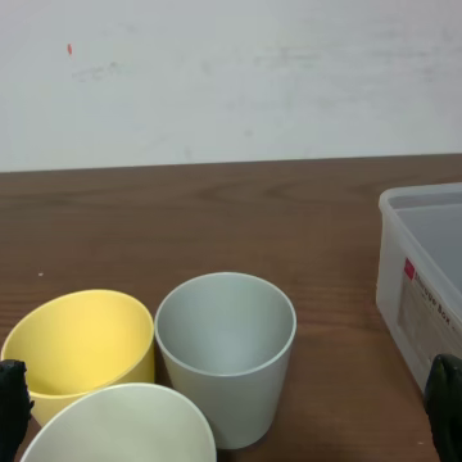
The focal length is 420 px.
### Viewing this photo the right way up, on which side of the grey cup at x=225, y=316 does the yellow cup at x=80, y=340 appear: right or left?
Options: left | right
left

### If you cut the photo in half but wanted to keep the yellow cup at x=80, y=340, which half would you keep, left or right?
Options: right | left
left

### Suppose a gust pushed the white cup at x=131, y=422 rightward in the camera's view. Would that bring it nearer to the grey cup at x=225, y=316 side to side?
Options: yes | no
yes

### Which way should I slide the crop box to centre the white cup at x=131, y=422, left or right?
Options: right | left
left

